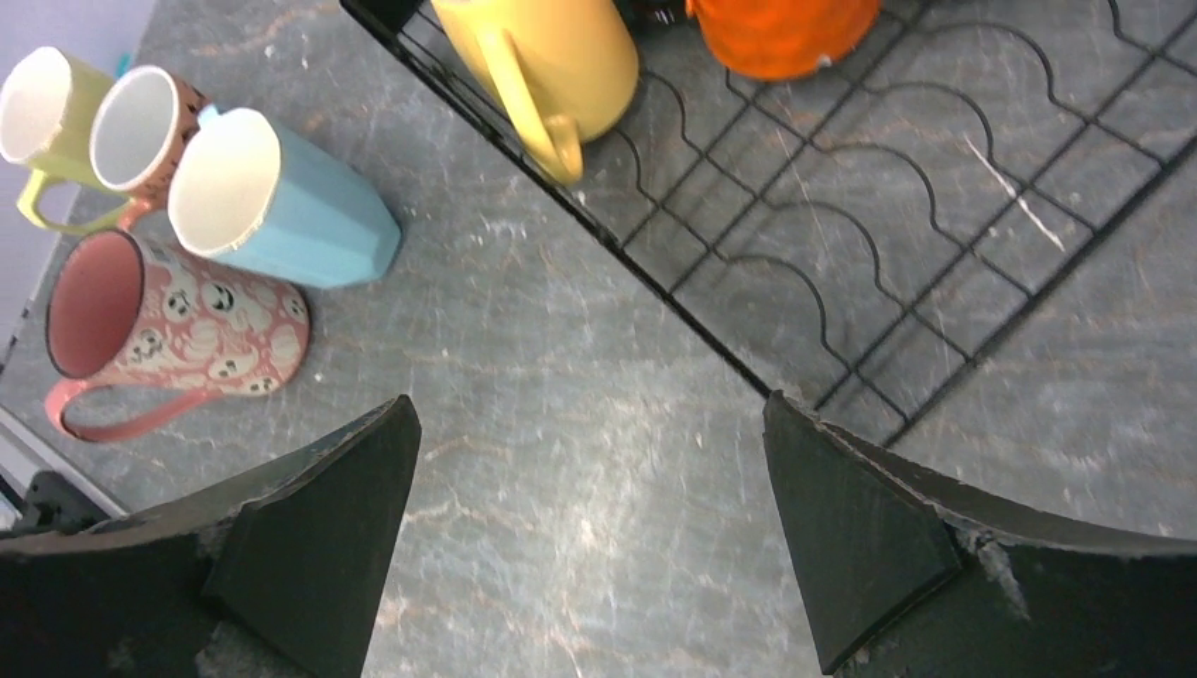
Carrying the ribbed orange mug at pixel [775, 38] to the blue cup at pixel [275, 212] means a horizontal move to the left in the frame.
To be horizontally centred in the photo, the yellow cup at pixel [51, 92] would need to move right.
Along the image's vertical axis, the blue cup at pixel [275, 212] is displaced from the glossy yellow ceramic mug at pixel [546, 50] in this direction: down.
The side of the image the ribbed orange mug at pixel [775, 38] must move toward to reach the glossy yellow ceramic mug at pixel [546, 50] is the left.
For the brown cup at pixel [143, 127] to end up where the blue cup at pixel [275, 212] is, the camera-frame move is 125 millimeters right, 70 millimeters down and 75 millimeters back.
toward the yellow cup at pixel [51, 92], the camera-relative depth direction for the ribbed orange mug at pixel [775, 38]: farther
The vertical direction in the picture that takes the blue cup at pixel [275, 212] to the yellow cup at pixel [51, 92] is up.
